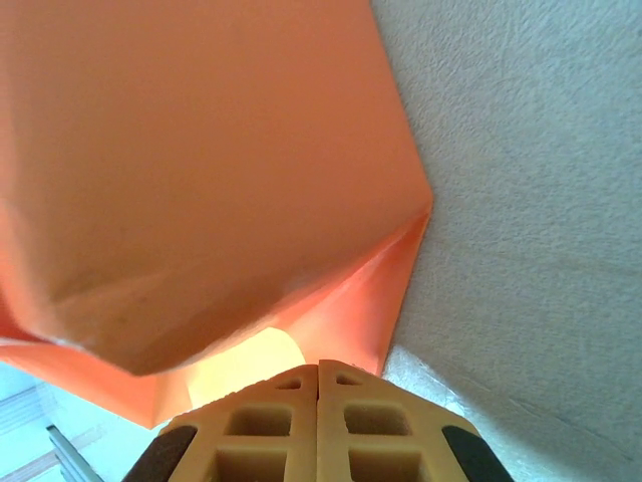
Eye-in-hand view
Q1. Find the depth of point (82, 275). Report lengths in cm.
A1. 5.4

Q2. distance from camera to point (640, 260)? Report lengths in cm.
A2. 6.1

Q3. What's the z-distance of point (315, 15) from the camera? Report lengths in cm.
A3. 7.2

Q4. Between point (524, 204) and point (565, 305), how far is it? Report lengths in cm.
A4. 2.0

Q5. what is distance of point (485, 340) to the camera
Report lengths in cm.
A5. 8.2

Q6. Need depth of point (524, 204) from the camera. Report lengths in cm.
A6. 7.1

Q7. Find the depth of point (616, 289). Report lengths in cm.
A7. 6.4

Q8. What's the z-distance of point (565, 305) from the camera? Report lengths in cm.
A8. 7.0

